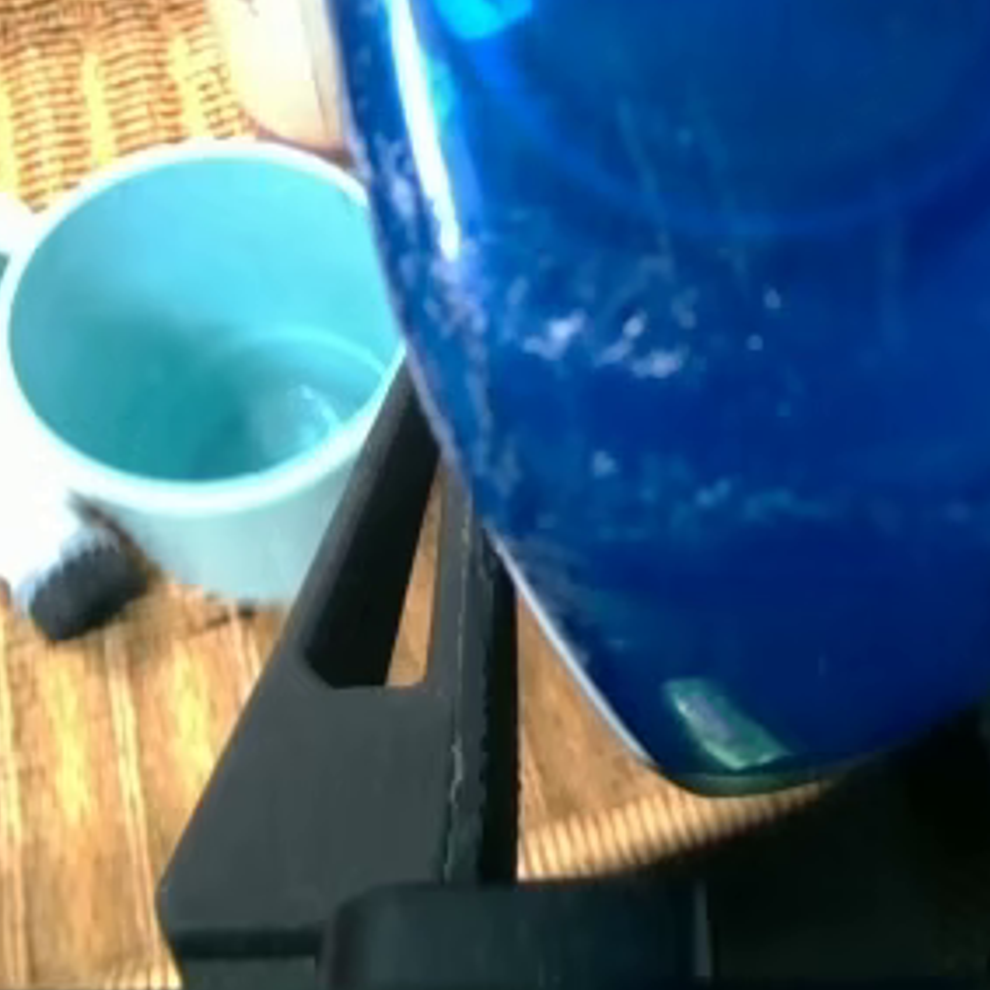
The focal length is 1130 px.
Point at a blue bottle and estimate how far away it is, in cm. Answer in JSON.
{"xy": [809, 117], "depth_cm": 5.3}
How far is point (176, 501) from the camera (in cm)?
19.9
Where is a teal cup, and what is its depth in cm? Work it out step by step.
Pixel: (187, 292)
Opposite edges: (141, 156), (256, 600)
Apparent size = sqrt((256 - 141)**2 + (600 - 156)**2) = 459 px
True size ~ 9.8 cm
Distance from the camera = focal length * true size / apparent size = 1130 * 9.8 / 459 = 24.1 cm
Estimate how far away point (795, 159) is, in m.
0.053
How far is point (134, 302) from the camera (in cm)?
25.1
